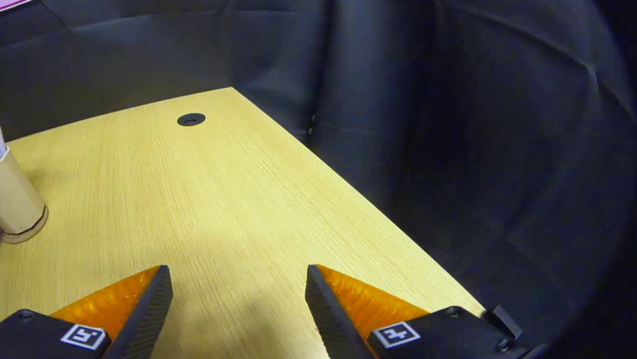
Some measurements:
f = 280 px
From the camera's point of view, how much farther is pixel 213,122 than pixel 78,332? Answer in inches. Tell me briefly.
16.1 inches, approximately.
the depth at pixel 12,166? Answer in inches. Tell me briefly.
About 6.0 inches.
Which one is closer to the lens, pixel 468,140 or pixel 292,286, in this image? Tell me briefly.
Looks like pixel 292,286.
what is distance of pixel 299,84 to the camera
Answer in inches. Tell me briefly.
Estimated at 24.7 inches.
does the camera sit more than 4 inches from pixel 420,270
Yes
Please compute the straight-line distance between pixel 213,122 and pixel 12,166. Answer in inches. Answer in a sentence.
It comes to 14.0 inches.
